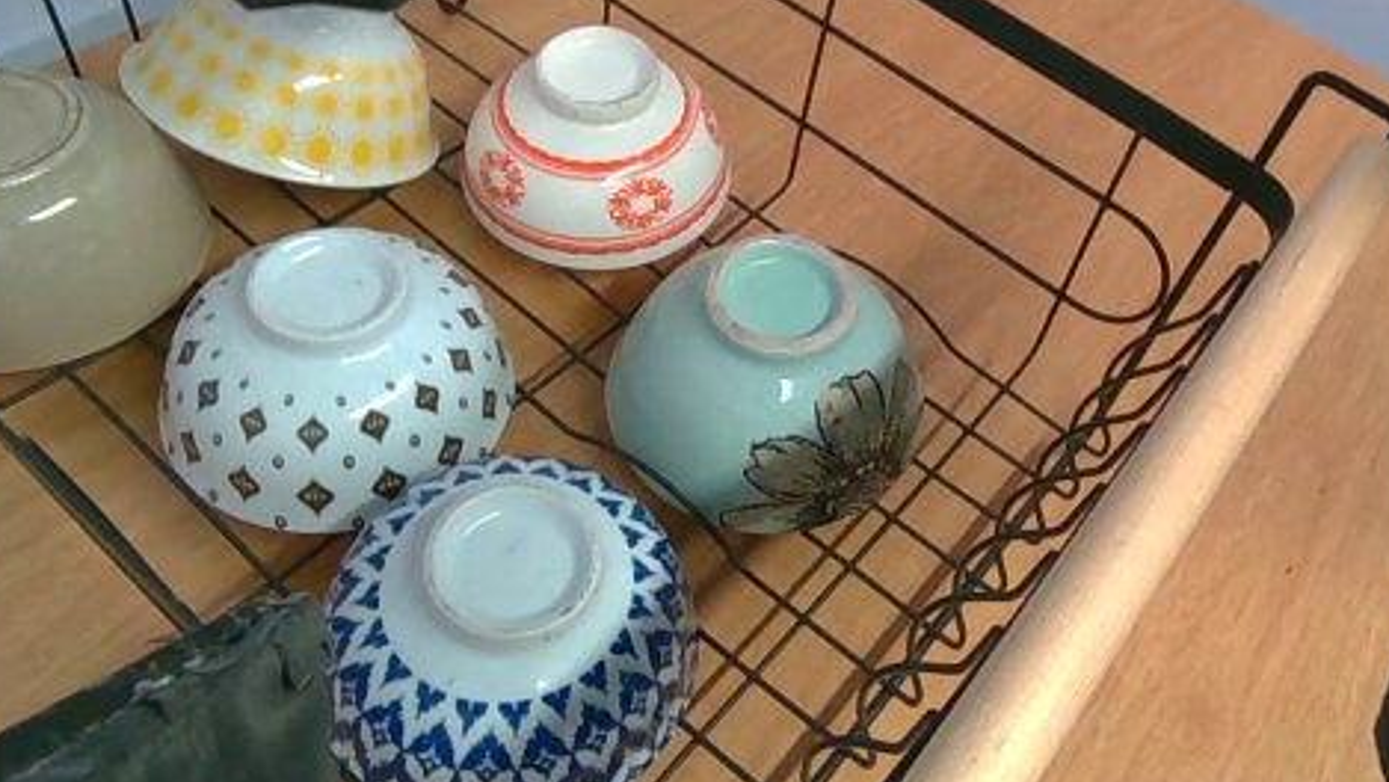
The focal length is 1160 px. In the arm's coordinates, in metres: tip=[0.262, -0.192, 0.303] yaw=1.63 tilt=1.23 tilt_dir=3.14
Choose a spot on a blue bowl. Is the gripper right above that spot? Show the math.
Blue bowl: at (510, 644)
Where the gripper would land: below the picture
Offset right in the picture ≈ -0.058 m
Offset up in the picture ≈ 0.102 m
Picture right, in the arm's axes = (cos(yaw), sin(yaw)) = (cos(1.63), sin(1.63)) = (-0.059, 0.998)
Picture up, in the arm's axes = (-sin(yaw), cos(yaw)) = (-0.998, -0.059)
Move = offset right * picture right + offset up * picture up = -0.058 * (-0.059, 0.998) + 0.102 * (-0.998, -0.059) = (-0.098, -0.064) m
Target = tip + move = (0.262, -0.192) + (-0.098, -0.064) = (0.164, -0.256) m
Distance to move = sqrt((-0.098)^2 + (-0.064)^2) = 0.117 m
Lined up (within 0.02 m)? 0.117 >= 0.02, so no
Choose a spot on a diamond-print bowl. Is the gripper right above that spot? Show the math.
Diamond-print bowl: at (333, 371)
Where the gripper would land: below the picture
Offset right in the picture ≈ -0.132 m
Offset up in the picture ≈ 0.186 m
Picture right, in the arm's axes = (cos(yaw), sin(yaw)) = (cos(1.63), sin(1.63)) = (-0.059, 0.998)
Picture up, in the arm's axes = (-sin(yaw), cos(yaw)) = (-0.998, -0.059)
Move = offset right * picture right + offset up * picture up = -0.132 * (-0.059, 0.998) + 0.186 * (-0.998, -0.059) = (-0.178, -0.143) m
Target = tip + move = (0.262, -0.192) + (-0.178, -0.143) = (0.084, -0.335) m
Distance to move = sqrt((-0.178)^2 + (-0.143)^2) = 0.228 m
Lined up (within 0.02 m)? 0.228 >= 0.02, so no
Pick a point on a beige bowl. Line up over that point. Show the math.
Beige bowl: at (16, 208)
Where the gripper would land: below the picture
Offset right in the picture ≈ -0.244 m
Offset up in the picture ≈ 0.226 m
Picture right, in the arm's axes = (cos(yaw), sin(yaw)) = (cos(1.63), sin(1.63)) = (-0.059, 0.998)
Picture up, in the arm's axes = (-sin(yaw), cos(yaw)) = (-0.998, -0.059)
Move = offset right * picture right + offset up * picture up = -0.244 * (-0.059, 0.998) + 0.226 * (-0.998, -0.059) = (-0.211, -0.257) m
Target = tip + move = (0.262, -0.192) + (-0.211, -0.257) = (0.051, -0.449) m
Distance to move = sqrt((-0.211)^2 + (-0.257)^2) = 0.333 m
Lined up before the move (within 0.02 m)? 0.333 >= 0.02, so no
